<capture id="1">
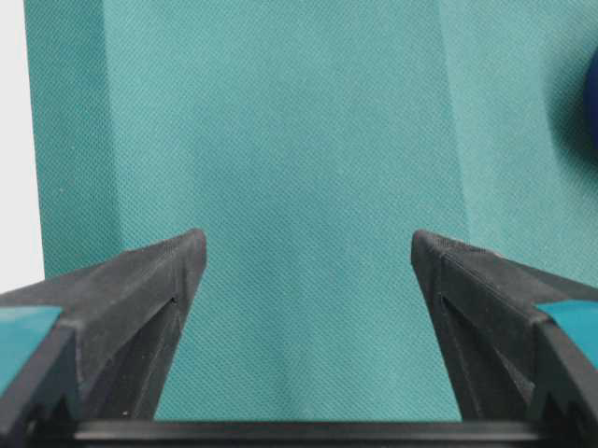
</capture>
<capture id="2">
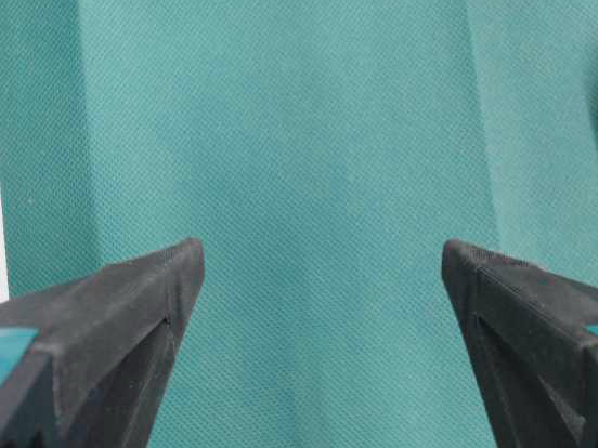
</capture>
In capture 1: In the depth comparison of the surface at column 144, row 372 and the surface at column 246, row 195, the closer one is the surface at column 144, row 372.
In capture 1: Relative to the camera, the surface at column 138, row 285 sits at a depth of 11.8 centimeters.
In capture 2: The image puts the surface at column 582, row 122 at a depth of 21.5 centimeters.
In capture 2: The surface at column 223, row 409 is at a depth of 20.8 centimeters.
